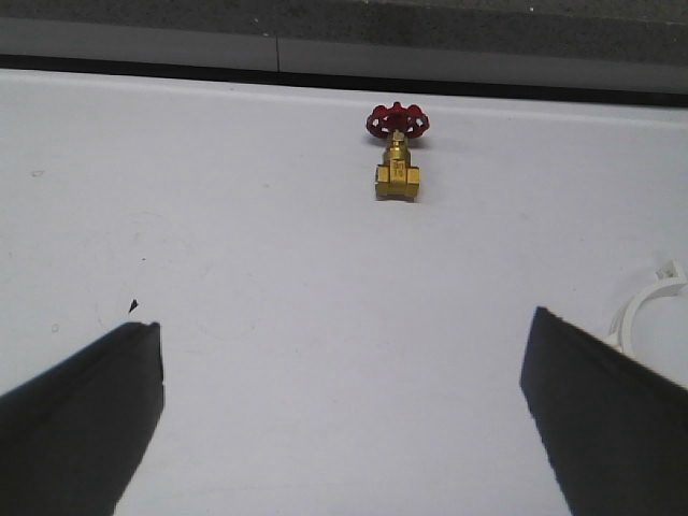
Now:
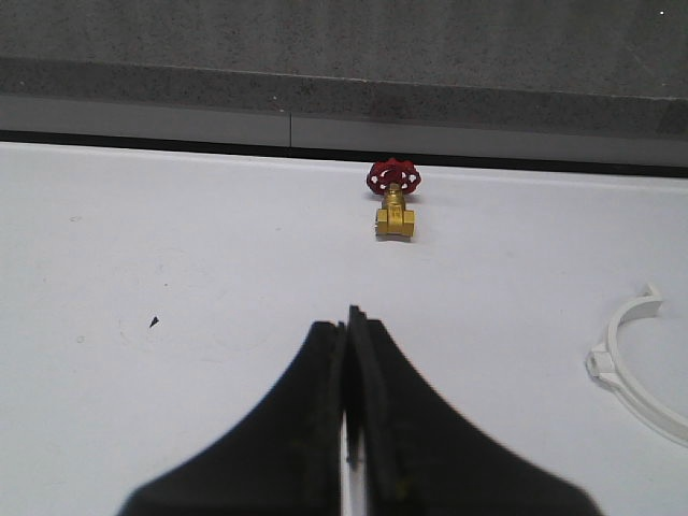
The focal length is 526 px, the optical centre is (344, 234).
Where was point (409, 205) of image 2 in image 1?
[414, 156]
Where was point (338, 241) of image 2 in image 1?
[333, 201]
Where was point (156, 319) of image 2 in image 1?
[135, 303]
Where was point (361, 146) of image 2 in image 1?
[362, 72]
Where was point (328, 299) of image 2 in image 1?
[322, 277]
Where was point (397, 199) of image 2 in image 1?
[400, 153]
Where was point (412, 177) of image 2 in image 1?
[419, 122]
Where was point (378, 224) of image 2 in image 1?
[379, 183]
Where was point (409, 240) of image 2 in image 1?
[412, 200]
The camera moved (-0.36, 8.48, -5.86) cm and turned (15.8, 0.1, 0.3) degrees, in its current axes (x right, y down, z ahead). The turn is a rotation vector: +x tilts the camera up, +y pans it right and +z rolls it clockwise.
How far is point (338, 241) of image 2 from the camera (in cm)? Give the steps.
In image 1: (333, 201)
Lens distortion: small
Corrected for the turn = (333, 201) rotated by (-15.8, -0.1, -0.3) degrees = (332, 348)
Disparity in y = 348 - 241 = 107 px
Pixels from centre = 348 - 234 = 114 px
Depth = (focal length * move down - pixels from centre * move ahead) / disparity = (526 * 8.48 - 114 * (-5.86)) / 107 = (4460.48 - (-668.04)) / 107 = 5128.52 / 107 = 47.9 cm
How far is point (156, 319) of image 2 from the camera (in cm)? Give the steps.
In image 1: (135, 303)
Lens distortion: small
Corrected for the turn = (135, 303) rotated by (-15.8, -0.1, -0.3) degrees = (118, 462)
Disparity in y = 462 - 319 = 143 px
Pixels from centre = 462 - 234 = 228 px
Depth = (focal length * move down - pixels from centre * move ahead) / disparity = (526 * 8.48 - 228 * (-5.86)) / 143 = (4460.48 - (-1336.08)) / 143 = 5796.56 / 143 = 40.5 cm
